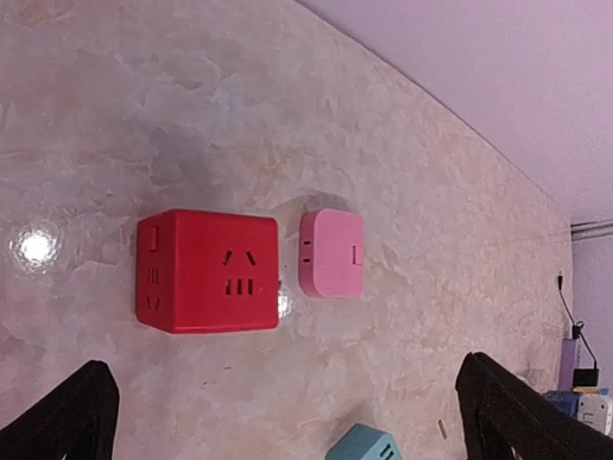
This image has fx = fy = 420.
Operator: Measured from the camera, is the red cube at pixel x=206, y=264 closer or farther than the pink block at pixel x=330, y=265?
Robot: Closer.
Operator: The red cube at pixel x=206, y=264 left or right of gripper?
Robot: Left.
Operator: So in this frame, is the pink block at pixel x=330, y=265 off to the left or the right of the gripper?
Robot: Right.
